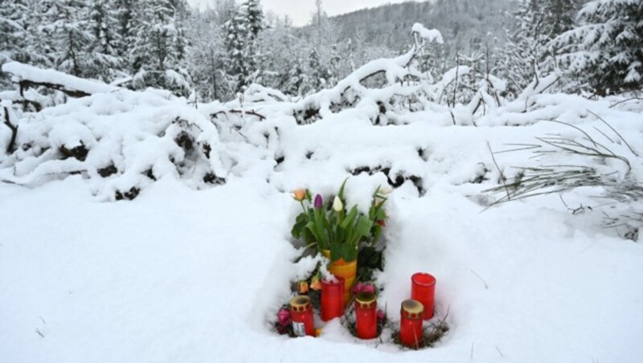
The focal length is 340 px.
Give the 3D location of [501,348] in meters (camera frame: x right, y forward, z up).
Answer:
(0.64, 1.20, -0.59)

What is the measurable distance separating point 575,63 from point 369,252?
998cm

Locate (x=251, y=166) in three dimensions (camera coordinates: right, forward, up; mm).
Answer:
(-613, 2953, 130)

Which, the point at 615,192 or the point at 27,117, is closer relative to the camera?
the point at 615,192

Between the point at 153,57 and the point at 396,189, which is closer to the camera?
the point at 396,189

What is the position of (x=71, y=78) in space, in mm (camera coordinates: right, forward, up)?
(-2505, 3400, 1037)

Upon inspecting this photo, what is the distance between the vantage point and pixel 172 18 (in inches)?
549

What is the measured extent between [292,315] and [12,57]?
15368 millimetres

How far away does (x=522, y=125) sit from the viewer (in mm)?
3027

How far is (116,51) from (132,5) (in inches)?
110

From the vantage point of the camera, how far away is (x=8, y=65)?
3043 millimetres

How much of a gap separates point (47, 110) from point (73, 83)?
38cm

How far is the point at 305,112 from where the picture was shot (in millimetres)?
3855

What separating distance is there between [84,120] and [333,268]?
2.76 meters

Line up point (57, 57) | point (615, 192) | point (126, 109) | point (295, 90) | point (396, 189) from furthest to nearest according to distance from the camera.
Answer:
point (295, 90) → point (57, 57) → point (126, 109) → point (396, 189) → point (615, 192)

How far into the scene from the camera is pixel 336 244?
66.3 inches

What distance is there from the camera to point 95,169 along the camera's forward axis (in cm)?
280

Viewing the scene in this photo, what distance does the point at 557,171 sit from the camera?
72.0 inches

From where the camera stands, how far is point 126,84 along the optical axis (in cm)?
1364

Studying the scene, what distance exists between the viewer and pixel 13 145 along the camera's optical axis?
299 cm

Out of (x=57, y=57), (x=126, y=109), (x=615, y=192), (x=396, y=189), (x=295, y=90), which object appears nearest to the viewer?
(x=615, y=192)

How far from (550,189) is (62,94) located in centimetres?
495
